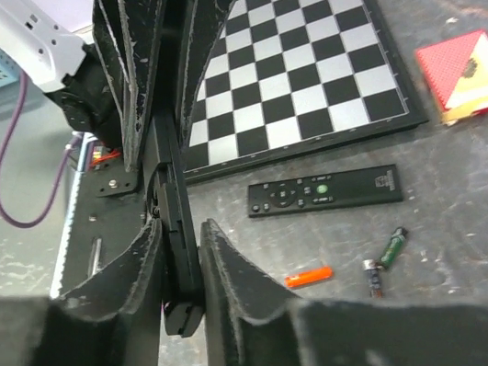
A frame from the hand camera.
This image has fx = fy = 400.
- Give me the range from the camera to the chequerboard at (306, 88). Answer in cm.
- roughly 46.3 cm
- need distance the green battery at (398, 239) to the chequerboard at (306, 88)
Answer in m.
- roughly 0.200 m
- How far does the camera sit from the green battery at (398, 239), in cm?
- roughly 35.4 cm
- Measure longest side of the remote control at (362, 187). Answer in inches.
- roughly 5.8 in
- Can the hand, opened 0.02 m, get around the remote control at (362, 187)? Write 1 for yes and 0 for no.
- 0
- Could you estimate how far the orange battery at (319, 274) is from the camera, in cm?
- roughly 36.8 cm
